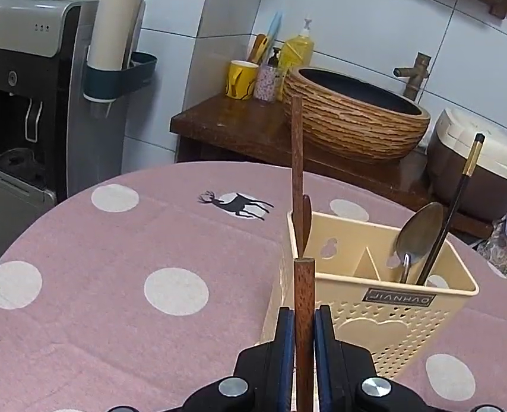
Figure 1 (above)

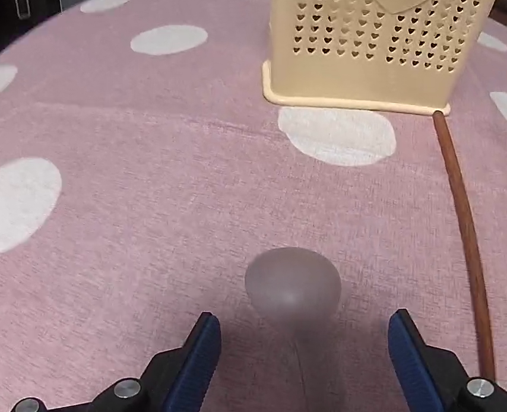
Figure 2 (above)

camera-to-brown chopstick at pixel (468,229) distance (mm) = 154
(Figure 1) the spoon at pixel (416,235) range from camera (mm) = 267
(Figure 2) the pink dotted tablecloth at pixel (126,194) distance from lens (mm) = 171
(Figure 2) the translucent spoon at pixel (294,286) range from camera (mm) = 139
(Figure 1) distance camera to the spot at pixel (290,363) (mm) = 88
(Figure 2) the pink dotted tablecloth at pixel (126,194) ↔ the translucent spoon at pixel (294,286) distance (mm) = 92
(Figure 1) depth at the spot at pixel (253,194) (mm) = 579
